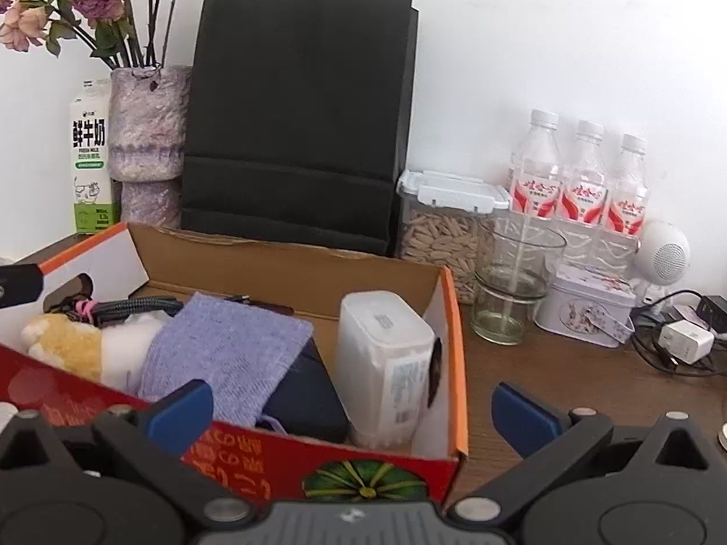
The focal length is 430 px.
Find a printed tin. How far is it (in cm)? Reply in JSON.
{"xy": [586, 305], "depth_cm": 40.3}
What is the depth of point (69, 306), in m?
0.302
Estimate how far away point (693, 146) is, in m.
0.422
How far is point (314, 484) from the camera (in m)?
0.185
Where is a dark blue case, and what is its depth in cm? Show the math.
Position in the image: (307, 397)
Opposite edges: (284, 375), (348, 419)
Span in pixels = √((348 - 284)² + (419 - 375)²) = 78 px
Actual span ≈ 4.5 cm
Depth = focal length · actual span / span in pixels = 430 · 4.5 / 78 = 24.8 cm
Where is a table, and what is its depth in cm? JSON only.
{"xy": [555, 385], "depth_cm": 34.1}
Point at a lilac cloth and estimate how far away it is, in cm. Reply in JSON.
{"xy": [232, 351], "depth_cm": 26.4}
